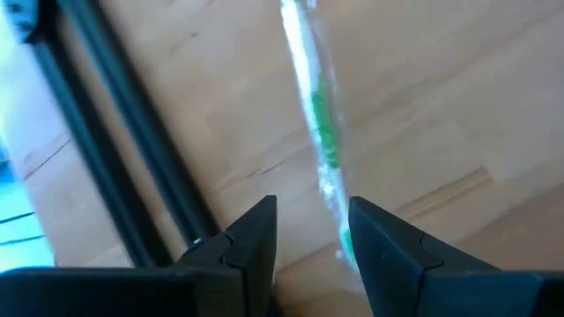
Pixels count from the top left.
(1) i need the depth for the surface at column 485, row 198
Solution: about 0.161 metres
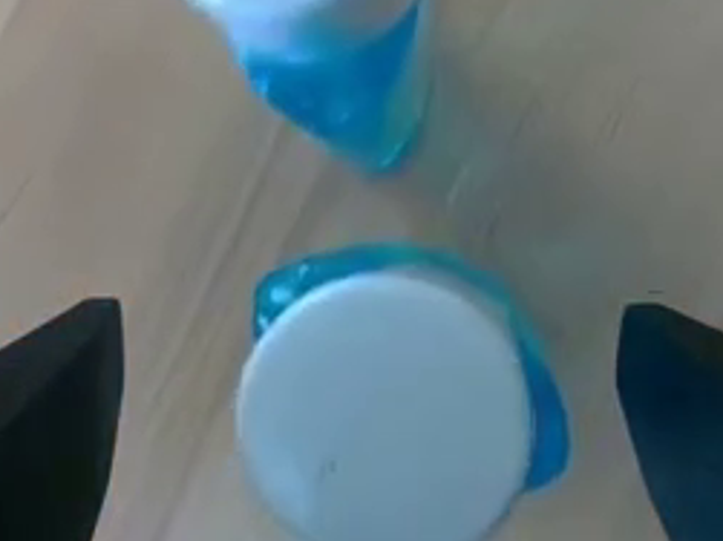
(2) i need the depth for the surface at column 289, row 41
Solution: about 0.083 metres
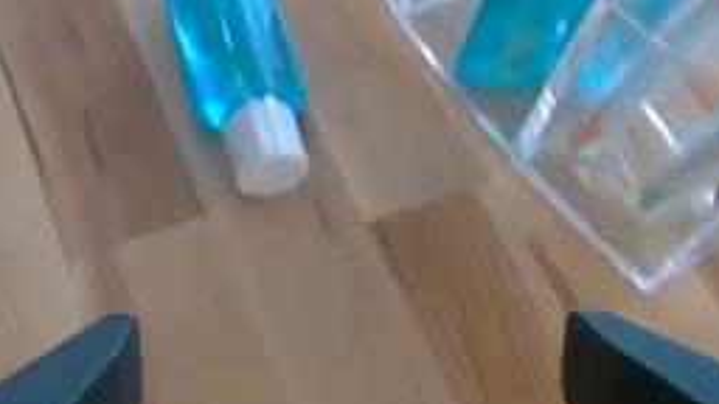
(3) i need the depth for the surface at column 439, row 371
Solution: about 0.257 metres
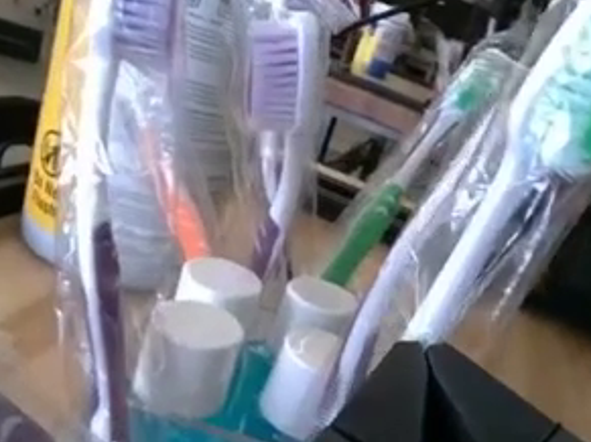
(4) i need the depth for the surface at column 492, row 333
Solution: about 0.448 metres
